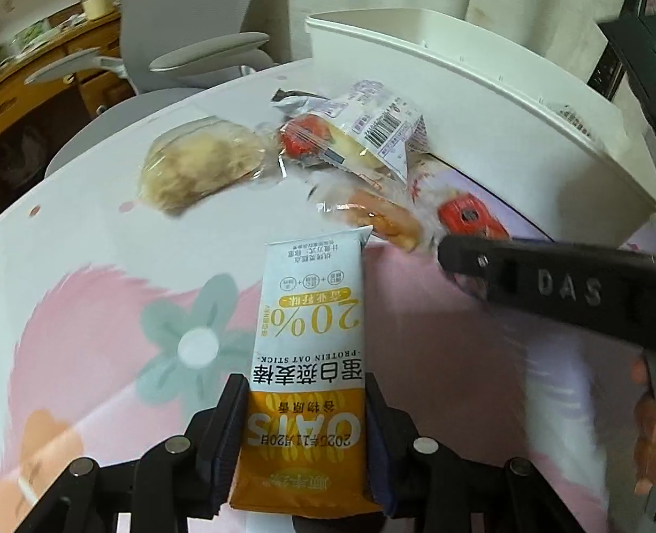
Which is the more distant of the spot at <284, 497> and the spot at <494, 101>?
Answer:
the spot at <494, 101>
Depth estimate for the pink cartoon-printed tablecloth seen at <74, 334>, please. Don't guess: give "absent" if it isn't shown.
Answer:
approximately 14.6 cm
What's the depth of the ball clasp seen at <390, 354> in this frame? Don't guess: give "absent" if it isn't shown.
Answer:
absent
